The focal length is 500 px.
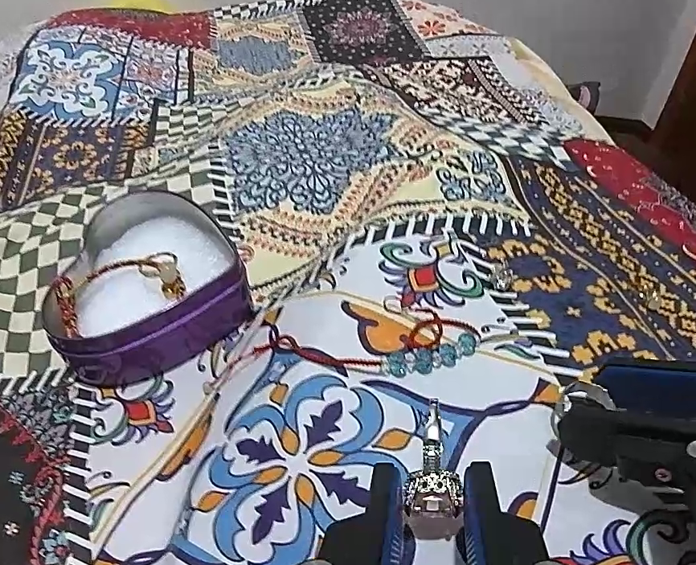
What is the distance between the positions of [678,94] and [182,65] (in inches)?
79.32

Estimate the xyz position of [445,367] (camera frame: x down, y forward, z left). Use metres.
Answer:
(0.030, 0.171, -0.034)

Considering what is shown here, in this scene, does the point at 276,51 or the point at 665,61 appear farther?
the point at 665,61

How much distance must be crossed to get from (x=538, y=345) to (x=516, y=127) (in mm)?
274

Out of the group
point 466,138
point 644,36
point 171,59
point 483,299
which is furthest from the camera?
point 644,36

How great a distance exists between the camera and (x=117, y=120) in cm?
43.8

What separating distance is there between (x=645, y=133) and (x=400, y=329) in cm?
231.4

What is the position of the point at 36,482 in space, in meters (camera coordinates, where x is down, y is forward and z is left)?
(0.075, 0.165, 0.135)

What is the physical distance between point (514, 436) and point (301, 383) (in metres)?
0.073

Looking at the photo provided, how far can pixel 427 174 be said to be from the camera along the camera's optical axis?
26.4cm

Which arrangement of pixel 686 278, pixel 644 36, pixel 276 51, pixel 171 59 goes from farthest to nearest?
pixel 644 36 > pixel 276 51 > pixel 171 59 > pixel 686 278

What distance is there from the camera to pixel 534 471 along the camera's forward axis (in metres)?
0.134

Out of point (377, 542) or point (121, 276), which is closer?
point (377, 542)

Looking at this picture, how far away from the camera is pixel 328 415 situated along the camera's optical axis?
154 mm

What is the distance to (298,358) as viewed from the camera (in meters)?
0.176

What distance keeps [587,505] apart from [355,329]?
0.336ft

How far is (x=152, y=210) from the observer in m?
0.257

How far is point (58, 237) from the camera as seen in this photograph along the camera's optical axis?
10.55 inches

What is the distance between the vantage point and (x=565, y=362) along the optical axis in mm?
171

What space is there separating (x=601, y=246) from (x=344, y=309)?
16.7cm

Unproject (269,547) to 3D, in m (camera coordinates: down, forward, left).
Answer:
(0.072, 0.122, 0.024)

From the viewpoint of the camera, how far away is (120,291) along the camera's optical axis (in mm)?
216

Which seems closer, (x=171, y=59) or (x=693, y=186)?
(x=171, y=59)
